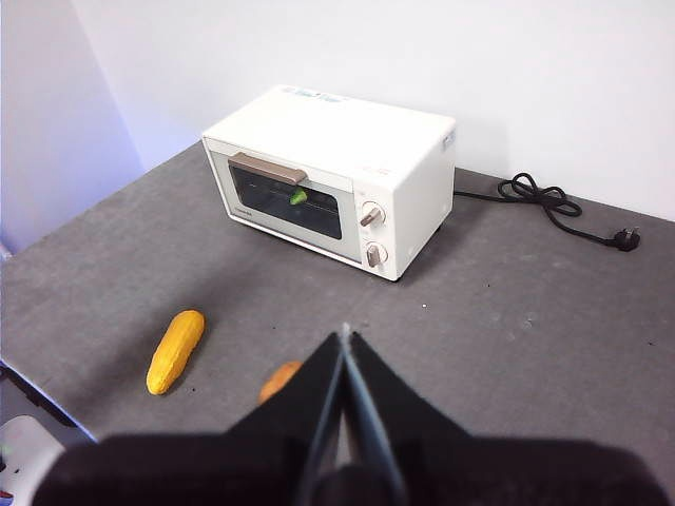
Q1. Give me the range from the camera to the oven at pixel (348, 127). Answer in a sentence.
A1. Along the camera's viewing axis, the oven at pixel (348, 127) is 73.9cm out.

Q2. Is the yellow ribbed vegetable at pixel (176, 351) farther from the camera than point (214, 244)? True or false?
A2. False

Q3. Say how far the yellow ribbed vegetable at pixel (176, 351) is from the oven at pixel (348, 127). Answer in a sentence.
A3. The Euclidean distance from the yellow ribbed vegetable at pixel (176, 351) to the oven at pixel (348, 127) measures 41.7cm.

